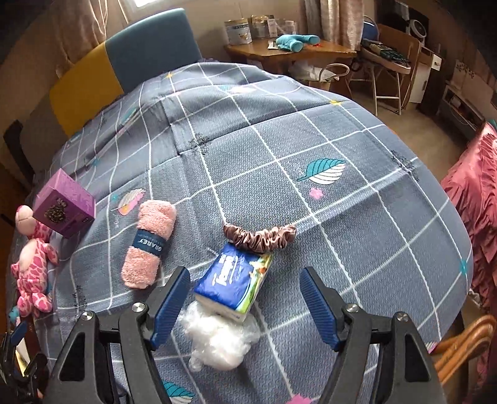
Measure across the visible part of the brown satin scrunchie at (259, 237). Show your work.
Real size ≈ 7.3 cm
Edge pixels: (227, 238), (293, 239)
Size in pixels = sqrt((293 - 227)^2 + (239 - 238)^2) = 66 px
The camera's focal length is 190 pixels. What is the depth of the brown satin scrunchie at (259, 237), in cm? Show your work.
Distance = focal length * real size / size in pixels = 190 * 7.3 / 66 = 21.0 cm
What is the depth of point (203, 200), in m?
0.266
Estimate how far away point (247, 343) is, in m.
0.138
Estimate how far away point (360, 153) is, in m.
0.263
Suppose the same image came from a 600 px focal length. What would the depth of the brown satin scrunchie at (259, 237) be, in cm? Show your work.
Distance = focal length * real size / size in pixels = 600 * 7.3 / 66 = 66.4 cm
